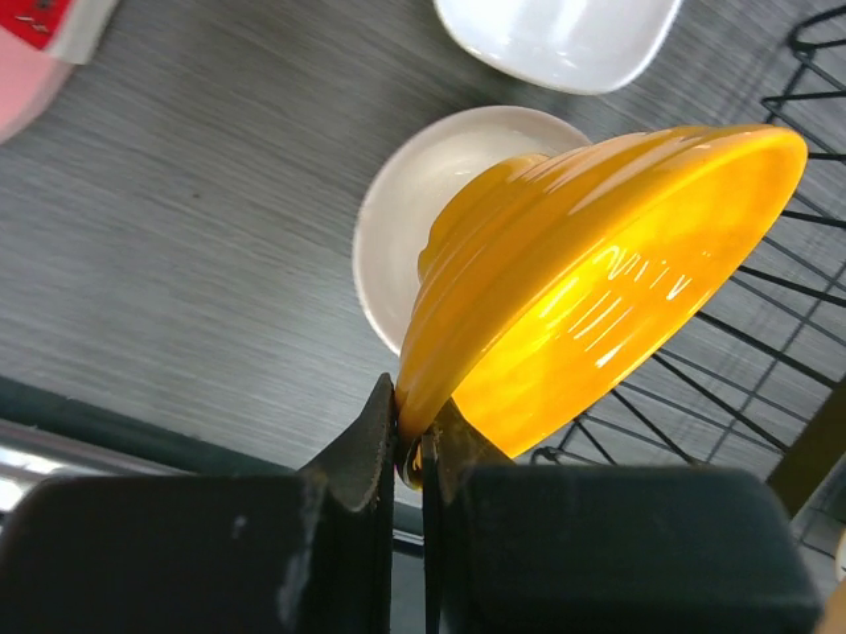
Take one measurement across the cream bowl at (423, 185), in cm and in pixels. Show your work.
True span ≈ 10.1 cm
Edge pixels: (357, 298), (526, 109)
Span in pixels = √((526 - 357)² + (298 - 109)²) = 254 px
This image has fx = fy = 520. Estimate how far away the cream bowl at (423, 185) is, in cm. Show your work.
Distance from the camera = focal length · true span / span in pixels = 520 · 10.1 / 254 = 20.7 cm
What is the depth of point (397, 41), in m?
0.238
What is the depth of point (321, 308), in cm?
27.5
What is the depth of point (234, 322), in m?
0.270
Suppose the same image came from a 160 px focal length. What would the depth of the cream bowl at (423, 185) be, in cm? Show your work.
Distance from the camera = focal length · true span / span in pixels = 160 · 10.1 / 254 = 6.4 cm
